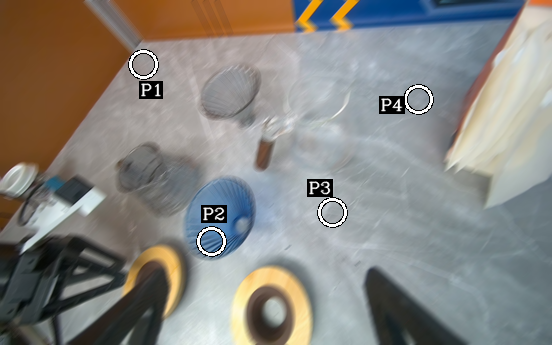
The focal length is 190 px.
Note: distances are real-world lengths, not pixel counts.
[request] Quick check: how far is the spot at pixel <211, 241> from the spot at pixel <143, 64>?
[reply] 62.0 cm
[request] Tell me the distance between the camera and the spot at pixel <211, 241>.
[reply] 25.8 cm
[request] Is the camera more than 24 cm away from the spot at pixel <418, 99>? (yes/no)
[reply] Yes
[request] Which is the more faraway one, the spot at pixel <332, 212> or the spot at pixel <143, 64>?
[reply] The spot at pixel <143, 64>
